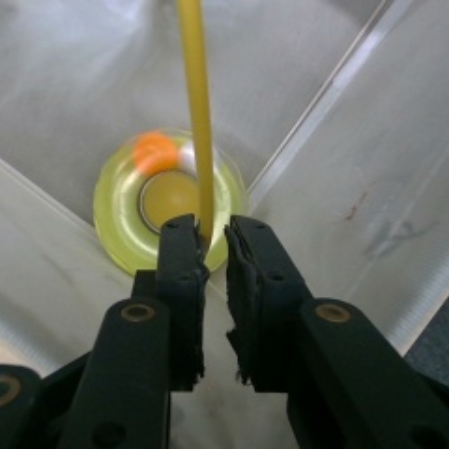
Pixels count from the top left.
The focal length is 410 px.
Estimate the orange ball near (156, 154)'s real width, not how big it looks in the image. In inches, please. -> 0.9
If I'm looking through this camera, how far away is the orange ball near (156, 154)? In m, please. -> 0.197
